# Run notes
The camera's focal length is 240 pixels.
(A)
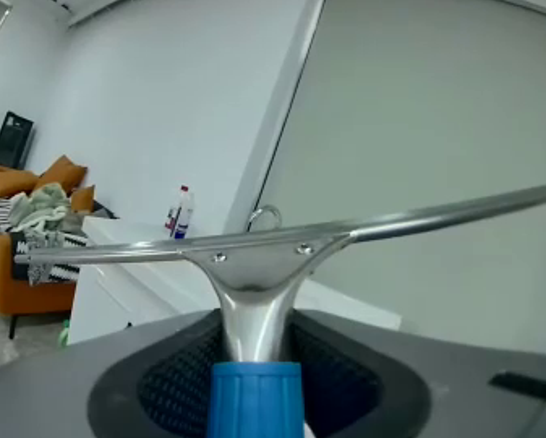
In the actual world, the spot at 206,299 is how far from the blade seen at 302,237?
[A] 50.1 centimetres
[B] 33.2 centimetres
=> A
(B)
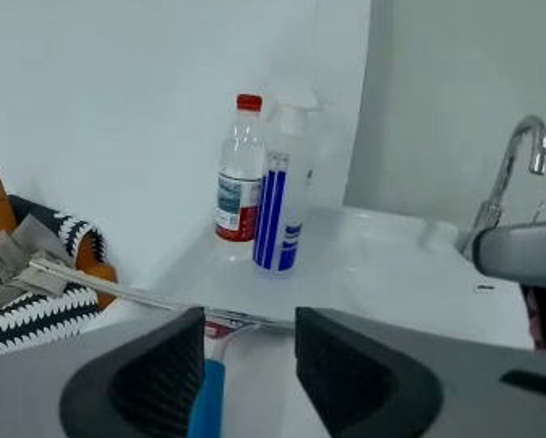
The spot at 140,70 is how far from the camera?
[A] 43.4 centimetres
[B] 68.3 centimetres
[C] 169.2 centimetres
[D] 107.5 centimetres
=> A
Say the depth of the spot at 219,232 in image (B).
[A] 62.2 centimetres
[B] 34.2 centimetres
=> B
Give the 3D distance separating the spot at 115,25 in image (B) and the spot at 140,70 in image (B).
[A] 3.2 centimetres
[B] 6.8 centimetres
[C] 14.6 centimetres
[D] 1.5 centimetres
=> C
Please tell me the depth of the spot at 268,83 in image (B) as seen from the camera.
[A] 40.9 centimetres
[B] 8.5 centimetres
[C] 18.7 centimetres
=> A
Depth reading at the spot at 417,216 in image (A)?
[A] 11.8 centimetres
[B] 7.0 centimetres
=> A
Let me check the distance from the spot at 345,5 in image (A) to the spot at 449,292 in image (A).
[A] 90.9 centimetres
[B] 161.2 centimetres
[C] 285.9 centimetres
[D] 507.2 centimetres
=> B
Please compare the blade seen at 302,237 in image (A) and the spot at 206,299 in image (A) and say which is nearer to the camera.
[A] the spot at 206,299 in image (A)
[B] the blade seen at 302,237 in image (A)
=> B
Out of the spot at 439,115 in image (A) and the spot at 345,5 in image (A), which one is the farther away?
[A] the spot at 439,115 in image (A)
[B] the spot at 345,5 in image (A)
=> B
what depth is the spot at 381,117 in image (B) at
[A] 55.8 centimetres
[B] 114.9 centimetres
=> A
